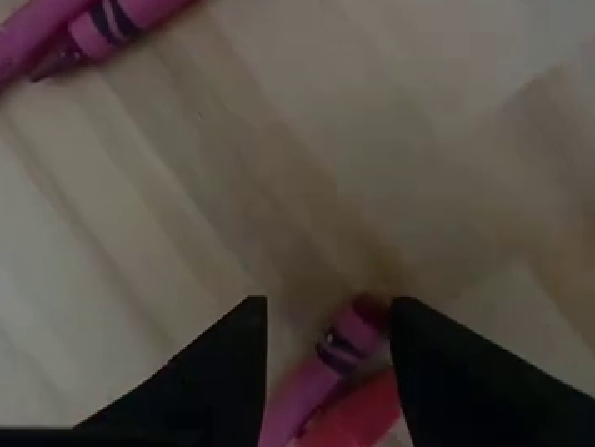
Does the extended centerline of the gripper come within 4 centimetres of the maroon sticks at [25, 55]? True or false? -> false
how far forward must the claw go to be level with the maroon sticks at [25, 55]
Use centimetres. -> around 1.5 centimetres
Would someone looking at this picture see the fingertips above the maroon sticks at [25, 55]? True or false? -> false
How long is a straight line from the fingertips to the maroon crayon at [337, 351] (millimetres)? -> around 7 millimetres
